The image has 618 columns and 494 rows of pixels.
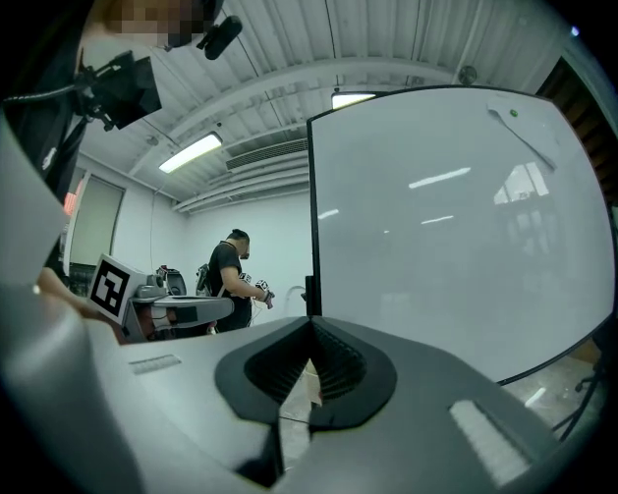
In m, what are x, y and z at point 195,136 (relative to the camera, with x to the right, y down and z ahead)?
(-1.633, -1.572, 1.496)

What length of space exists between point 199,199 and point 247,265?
1745 millimetres

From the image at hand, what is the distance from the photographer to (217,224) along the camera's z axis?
117.07 inches

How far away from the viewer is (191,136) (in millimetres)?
1477

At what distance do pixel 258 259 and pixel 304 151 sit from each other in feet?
6.387

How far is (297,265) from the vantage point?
8.154ft

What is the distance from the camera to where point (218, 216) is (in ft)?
9.834

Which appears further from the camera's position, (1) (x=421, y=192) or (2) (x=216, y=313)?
(1) (x=421, y=192)

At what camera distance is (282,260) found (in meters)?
2.552

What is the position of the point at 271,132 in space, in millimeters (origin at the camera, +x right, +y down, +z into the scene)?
(-470, -1432, 1542)

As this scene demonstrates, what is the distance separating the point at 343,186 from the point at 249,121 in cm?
196.0

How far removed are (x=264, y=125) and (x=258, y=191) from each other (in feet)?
4.436

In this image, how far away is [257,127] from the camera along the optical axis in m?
1.538

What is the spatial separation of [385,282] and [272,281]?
244.3 cm

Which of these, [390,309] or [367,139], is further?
[367,139]

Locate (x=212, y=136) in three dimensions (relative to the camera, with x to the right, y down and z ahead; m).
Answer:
(-1.129, -1.288, 1.302)

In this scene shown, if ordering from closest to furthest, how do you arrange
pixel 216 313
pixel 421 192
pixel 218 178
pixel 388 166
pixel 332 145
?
1. pixel 216 313
2. pixel 421 192
3. pixel 388 166
4. pixel 332 145
5. pixel 218 178

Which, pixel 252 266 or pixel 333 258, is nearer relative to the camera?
pixel 333 258

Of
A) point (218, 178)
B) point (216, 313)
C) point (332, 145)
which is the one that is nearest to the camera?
point (216, 313)

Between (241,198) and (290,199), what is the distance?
1060mm

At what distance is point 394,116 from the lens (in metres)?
0.316

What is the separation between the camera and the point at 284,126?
1500mm

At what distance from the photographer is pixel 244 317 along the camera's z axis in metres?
1.016
